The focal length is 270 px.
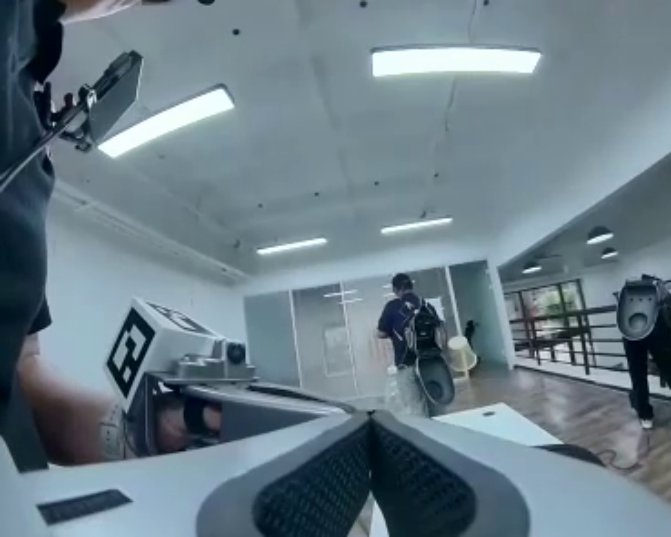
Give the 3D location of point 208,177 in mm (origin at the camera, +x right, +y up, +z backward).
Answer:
(-1918, 1351, -3884)

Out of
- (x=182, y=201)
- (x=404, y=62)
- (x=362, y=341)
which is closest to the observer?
(x=404, y=62)

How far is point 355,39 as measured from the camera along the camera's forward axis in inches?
80.94

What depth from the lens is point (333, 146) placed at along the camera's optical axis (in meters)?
3.52

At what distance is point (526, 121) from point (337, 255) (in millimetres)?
4025

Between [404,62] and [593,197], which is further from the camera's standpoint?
[593,197]

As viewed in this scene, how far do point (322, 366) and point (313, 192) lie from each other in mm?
3307

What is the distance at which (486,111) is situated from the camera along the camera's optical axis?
2.83 metres

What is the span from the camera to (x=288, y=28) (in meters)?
1.91

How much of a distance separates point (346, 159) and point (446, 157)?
4.998 ft

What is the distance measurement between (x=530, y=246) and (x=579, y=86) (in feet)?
8.27

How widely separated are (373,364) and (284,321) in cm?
201.8

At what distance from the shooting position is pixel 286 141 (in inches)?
132.10

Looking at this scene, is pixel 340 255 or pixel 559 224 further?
pixel 340 255

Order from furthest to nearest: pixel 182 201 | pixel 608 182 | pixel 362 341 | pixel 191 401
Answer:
pixel 362 341, pixel 182 201, pixel 608 182, pixel 191 401

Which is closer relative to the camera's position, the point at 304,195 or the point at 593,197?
the point at 593,197

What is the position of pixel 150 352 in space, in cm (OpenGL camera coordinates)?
(-13.1, -5.7, -17.2)

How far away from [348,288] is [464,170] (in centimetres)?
306.7

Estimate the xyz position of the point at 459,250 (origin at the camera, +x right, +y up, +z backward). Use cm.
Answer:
(236.8, 36.2, -491.2)

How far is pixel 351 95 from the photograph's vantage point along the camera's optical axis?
2.72 meters

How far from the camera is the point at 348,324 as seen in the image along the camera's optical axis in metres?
5.28

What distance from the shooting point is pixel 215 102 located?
166.3 cm

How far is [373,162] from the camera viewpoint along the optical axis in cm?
392.6
